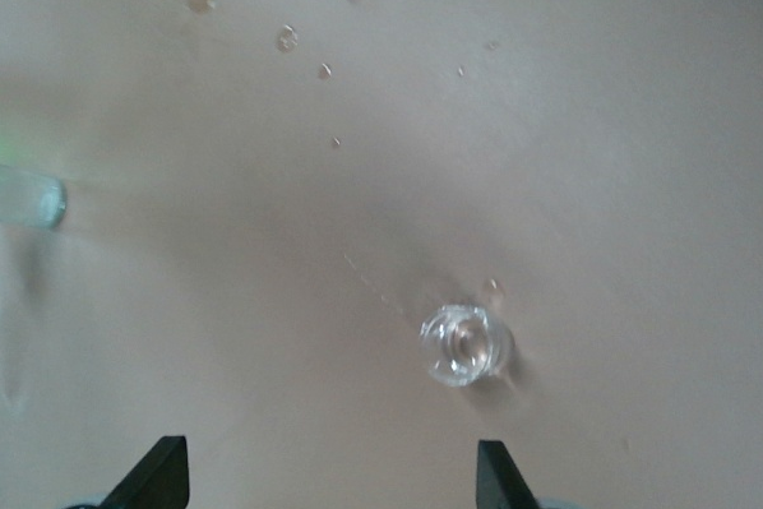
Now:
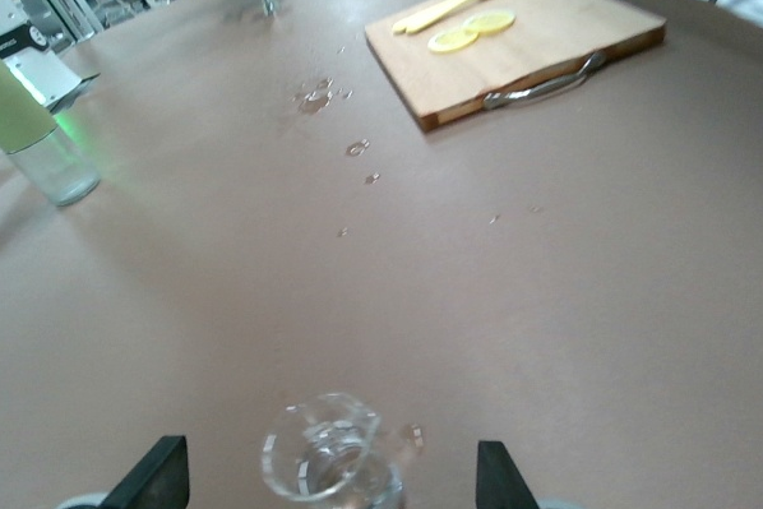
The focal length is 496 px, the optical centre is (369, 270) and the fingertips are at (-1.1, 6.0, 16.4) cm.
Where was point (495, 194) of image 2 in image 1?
[448, 41]
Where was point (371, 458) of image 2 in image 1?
[481, 321]
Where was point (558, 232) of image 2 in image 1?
[521, 63]
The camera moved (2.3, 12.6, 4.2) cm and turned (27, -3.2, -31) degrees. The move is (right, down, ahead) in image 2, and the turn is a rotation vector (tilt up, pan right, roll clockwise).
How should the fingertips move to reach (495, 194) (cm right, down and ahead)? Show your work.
Match in image 1: (448, 41)
Lens distortion: small
Corrected for the turn = (448, 41) rotated by (-27, 3.2, 31) degrees = (510, 352)
Disparity in y = 352 − 194 = 158 px
Pixels from centre = 352 − 270 = 82 px
Depth = (focal length × move down − pixels from centre × move ahead) ÷ disparity = (496 × 12.6 − 82 × 4.2) ÷ 158 = (6249.6 − 344.4) ÷ 158 = 5905.2 ÷ 158 = 37.4 cm
Right of the camera = (x − centre x) × depth ÷ focal length = (495 − 369) × 37.4 ÷ 496 = 9.5 cm
Down from the camera = (y − centre y) × depth ÷ focal length = (194 − 270) × 37.4 ÷ 496 = -5.7 cm
From the fingertips = (right, down, depth) − fingertips = (9.5, -5.7, 37.4) − (-1.1, 6.0, 16.4) = (10.6, -11.7, 21.0) cm
Would the fingertips close on that exact spot? no
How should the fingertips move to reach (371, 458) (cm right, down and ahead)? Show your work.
Match in image 1: (481, 321)
Lens distortion: small
Corrected for the turn = (481, 321) rotated by (-27, 3.2, 31) degrees = (412, 657)
Disparity in y = 657 − 458 = 199 px
Pixels from centre = 657 − 270 = 387 px
Depth = (focal length × move down − pixels from centre × move ahead) ÷ disparity = (496 × 12.6 − 387 × 4.2) ÷ 199 = (6249.6 − 1625.4) ÷ 199 = 4624.2 ÷ 199 = 23.2 cm
Right of the camera = (x − centre x) × depth ÷ focal length = (371 − 369) × 23.2 ÷ 496 = 0.1 cm
Down from the camera = (y − centre y) × depth ÷ focal length = (458 − 270) × 23.2 ÷ 496 = 8.8 cm
From the fingertips = (right, down, depth) − fingertips = (0.1, 8.8, 23.2) − (-1.1, 6.0, 16.4) = (1.2, 2.8, 6.8) cm
Would the fingertips close on that exact spot? no
